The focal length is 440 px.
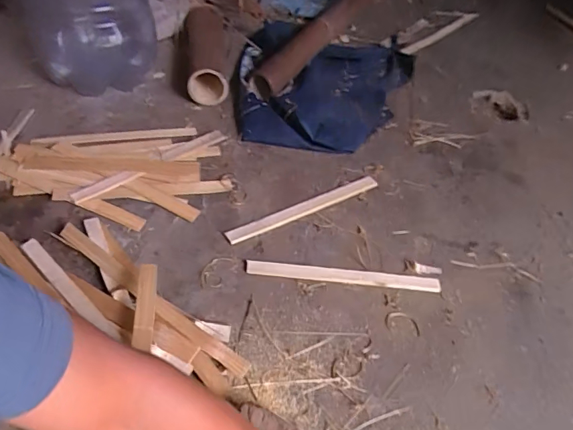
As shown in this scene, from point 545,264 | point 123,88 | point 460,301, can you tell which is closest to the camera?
point 460,301

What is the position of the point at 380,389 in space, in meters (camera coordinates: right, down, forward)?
(0.124, 0.231, 0.565)

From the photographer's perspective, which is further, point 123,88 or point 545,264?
point 123,88

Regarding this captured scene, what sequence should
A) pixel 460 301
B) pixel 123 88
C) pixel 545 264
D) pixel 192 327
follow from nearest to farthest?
pixel 192 327, pixel 460 301, pixel 545 264, pixel 123 88

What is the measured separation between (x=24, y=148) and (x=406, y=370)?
2.497ft

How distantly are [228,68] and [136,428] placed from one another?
90.2 centimetres

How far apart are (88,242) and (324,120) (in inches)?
20.07

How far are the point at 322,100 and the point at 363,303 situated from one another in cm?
46.9

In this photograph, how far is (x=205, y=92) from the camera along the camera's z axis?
3.131 feet

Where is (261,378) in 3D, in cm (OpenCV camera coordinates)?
(-3.4, 21.7, 56.3)

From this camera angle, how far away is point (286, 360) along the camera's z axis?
58.0 cm

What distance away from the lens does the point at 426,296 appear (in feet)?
2.212

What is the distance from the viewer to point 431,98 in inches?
39.37

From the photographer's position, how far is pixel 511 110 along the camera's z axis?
1.031m

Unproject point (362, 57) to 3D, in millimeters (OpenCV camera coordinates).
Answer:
(178, -369, 1089)

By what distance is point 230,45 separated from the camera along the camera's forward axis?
3.613 ft

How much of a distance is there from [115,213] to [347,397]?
0.465 metres

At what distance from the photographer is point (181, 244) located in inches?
27.41

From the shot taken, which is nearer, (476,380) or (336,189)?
(476,380)

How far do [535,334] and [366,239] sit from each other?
0.946 feet

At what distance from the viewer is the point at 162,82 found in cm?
101.9

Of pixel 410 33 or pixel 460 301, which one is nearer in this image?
pixel 460 301

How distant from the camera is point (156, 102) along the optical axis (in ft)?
3.145
